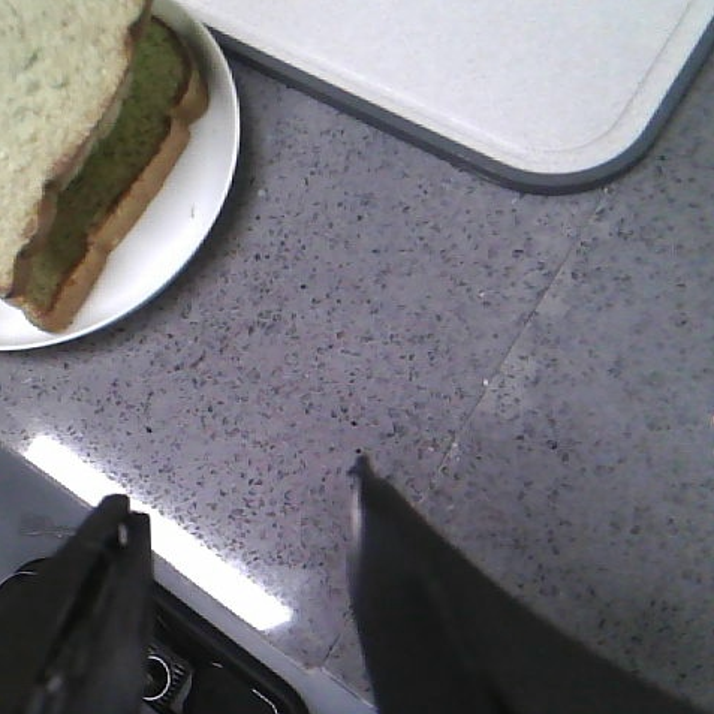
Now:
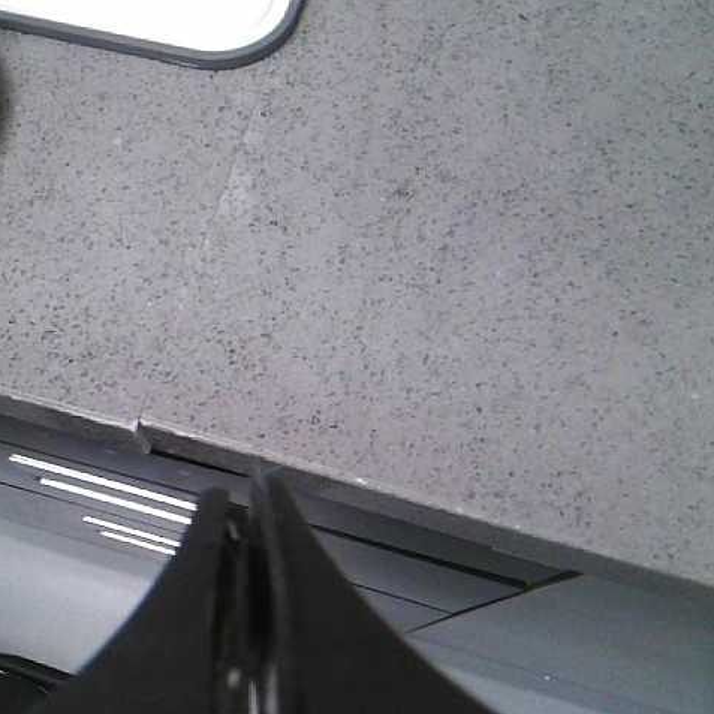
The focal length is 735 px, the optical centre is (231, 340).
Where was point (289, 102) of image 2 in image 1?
[615, 264]
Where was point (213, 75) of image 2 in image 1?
[517, 199]
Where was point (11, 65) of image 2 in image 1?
[264, 130]
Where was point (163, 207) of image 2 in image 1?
[409, 379]
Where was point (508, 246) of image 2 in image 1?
out of view
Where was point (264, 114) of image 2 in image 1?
[574, 275]
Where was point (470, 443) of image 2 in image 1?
out of view
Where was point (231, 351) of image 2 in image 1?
hidden
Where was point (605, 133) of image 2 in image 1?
out of view
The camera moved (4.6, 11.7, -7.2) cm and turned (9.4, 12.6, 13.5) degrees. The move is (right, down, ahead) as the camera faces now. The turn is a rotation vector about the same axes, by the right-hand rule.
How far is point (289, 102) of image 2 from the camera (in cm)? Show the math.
Match in image 1: (615, 264)
Lens distortion: small
Without the rotation = (615, 264) rotated by (-9.4, -12.6, -13.5) degrees = (414, 324)
Parallax in y = 324 - 102 = 222 px
Pixels from centre = 324 - 340 = -16 px
Depth = (focal length · move down - pixels from centre · move ahead) / parallax = (735 · 11.7 - (-16) · (-7.2)) / 222 = (8599.5 - 115.2) / 222 = 8484.3 / 222 = 38.2 cm
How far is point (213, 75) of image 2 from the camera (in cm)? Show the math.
Match in image 1: (517, 199)
Lens distortion: small
Without the rotation = (517, 199) rotated by (-9.4, -12.6, -13.5) degrees = (316, 285)
Parallax in y = 285 - 75 = 210 px
Pixels from centre = 285 - 340 = -55 px
Depth = (focal length · move down - pixels from centre · move ahead) / parallax = (735 · 11.7 - (-55) · (-7.2)) / 210 = (8599.5 - 396) / 210 = 8203.5 / 210 = 39.1 cm
